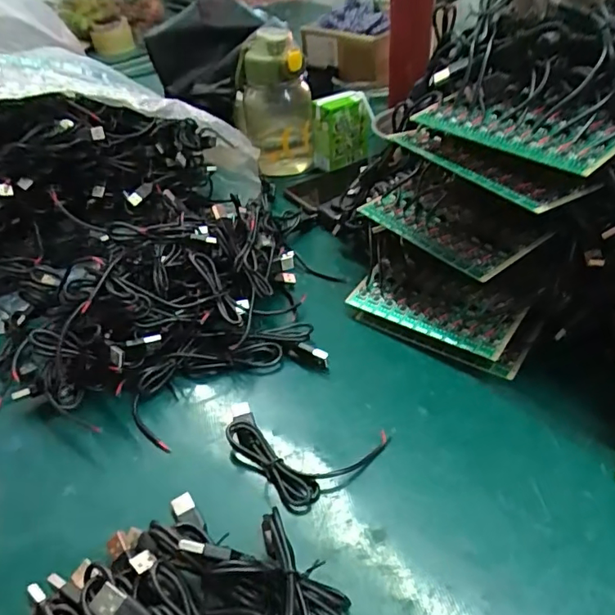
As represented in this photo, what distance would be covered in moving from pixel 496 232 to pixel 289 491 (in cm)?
26.2

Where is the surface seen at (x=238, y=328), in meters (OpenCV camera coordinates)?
(-0.059, 0.018, 0.444)

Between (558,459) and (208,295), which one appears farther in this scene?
(208,295)

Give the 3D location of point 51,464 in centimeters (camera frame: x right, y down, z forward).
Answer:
(-18.1, 11.1, 36.8)

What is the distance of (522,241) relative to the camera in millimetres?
419

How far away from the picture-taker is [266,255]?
48.5 centimetres

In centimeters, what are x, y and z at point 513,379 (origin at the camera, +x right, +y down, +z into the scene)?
(16.2, 5.7, 40.9)

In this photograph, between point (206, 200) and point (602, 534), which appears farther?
point (206, 200)

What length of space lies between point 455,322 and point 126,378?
0.885 feet

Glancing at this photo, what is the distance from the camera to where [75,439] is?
380mm

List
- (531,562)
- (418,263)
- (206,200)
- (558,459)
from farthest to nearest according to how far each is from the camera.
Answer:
(206,200) → (418,263) → (558,459) → (531,562)

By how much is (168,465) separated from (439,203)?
1.007 feet

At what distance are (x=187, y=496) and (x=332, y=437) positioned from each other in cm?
10.7

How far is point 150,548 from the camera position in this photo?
29.8cm

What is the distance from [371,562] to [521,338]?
0.226m

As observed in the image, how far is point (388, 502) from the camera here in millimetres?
336

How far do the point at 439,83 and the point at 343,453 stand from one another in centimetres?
30.3

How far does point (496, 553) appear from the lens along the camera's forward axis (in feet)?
1.007

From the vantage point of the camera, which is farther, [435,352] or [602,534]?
[435,352]

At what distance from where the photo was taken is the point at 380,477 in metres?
0.350

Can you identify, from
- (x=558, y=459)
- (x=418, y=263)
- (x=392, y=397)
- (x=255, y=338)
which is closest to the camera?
(x=558, y=459)

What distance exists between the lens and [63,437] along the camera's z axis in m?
0.384

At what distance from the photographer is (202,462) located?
362mm
